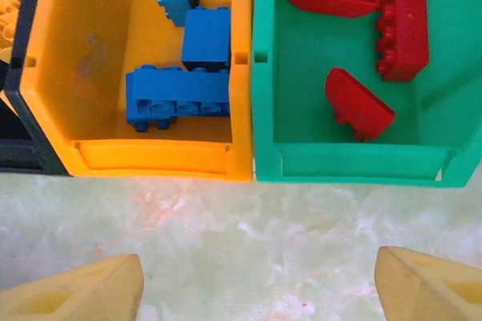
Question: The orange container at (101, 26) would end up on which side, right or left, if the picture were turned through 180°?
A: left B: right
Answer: B

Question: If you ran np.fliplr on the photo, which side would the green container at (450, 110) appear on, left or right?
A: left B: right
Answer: A

